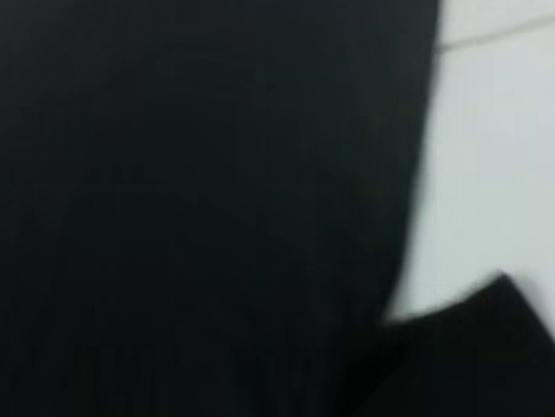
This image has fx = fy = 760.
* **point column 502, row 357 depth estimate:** 26 centimeters
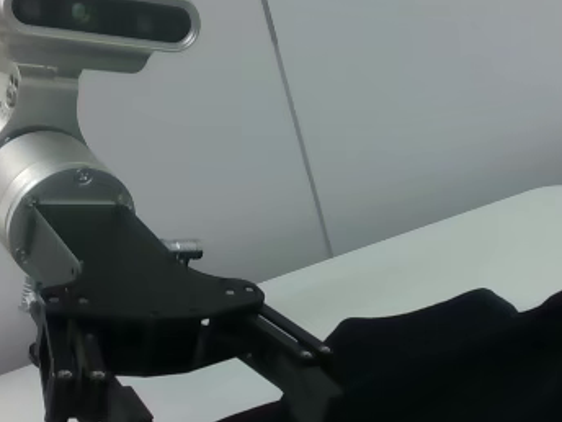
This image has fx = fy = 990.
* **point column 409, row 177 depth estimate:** 93 centimeters
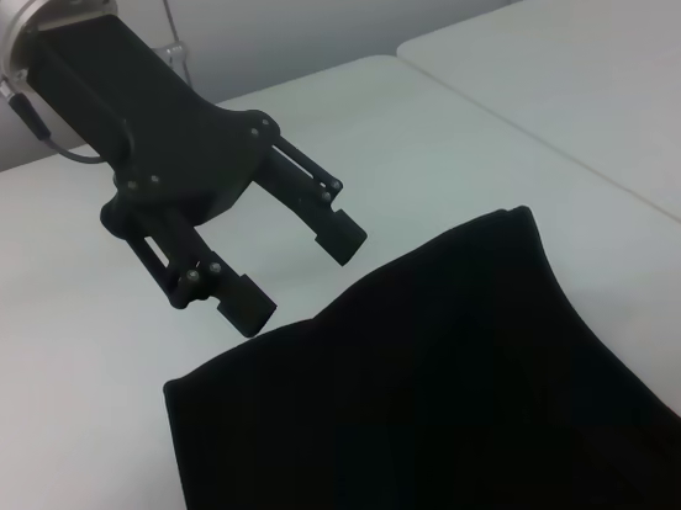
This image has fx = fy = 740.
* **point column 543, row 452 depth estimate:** 36 centimeters
